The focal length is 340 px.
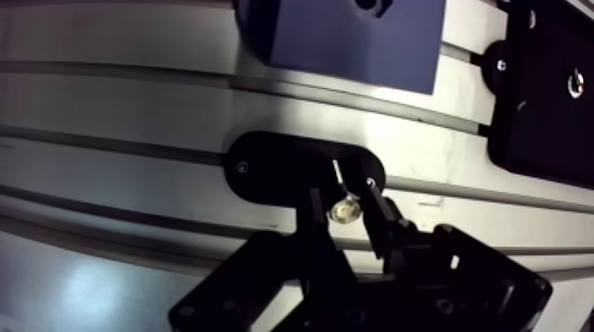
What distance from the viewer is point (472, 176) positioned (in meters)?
0.231

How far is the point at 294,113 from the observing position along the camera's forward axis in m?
0.210

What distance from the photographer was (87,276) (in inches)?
8.62

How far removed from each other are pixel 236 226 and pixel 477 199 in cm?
18.9

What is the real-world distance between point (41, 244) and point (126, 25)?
17.5 cm

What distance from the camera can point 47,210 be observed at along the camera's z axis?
0.217 metres

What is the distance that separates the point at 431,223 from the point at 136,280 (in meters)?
0.224

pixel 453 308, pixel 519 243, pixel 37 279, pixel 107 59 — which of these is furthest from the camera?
pixel 519 243

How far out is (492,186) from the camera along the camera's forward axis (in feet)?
0.771

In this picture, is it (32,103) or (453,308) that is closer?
(453,308)

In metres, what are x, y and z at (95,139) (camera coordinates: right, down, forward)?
(-0.131, -0.021, 0.209)

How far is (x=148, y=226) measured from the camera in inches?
8.88

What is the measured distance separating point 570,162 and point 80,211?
42.3 centimetres

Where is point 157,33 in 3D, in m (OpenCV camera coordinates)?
(-0.079, -0.085, 0.190)

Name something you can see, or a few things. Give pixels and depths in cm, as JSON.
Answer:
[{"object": "large black plate", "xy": [544, 96], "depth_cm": 21.4}, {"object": "black oval fixture", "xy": [278, 165], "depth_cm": 20.9}, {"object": "slotted table", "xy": [133, 115], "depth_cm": 20.3}, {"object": "blue block", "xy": [354, 41], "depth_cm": 13.3}]

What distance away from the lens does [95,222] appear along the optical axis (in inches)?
8.74

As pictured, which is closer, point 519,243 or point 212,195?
point 212,195

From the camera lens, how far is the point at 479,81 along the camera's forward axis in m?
0.211
